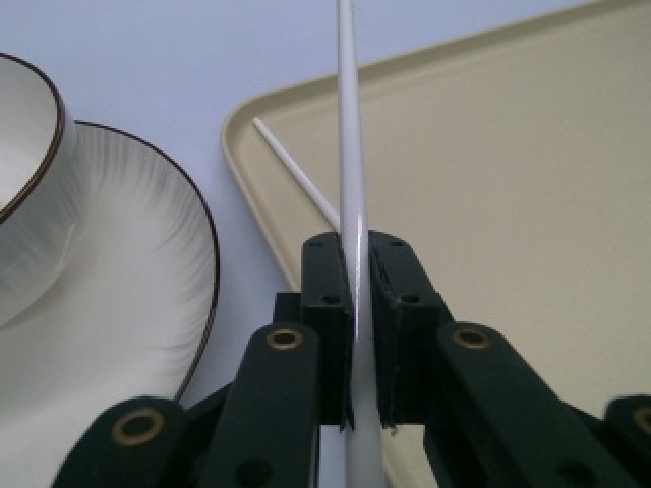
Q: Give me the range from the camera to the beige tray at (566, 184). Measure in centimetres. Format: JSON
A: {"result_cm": 23}
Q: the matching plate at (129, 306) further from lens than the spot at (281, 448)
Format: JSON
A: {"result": true}
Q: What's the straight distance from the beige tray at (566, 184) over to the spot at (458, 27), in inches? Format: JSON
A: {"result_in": 6}
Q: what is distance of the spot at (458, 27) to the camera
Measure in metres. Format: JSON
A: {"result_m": 0.31}
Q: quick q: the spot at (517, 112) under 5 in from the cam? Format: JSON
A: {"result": false}
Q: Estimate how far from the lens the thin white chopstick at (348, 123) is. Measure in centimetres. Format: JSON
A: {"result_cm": 14}
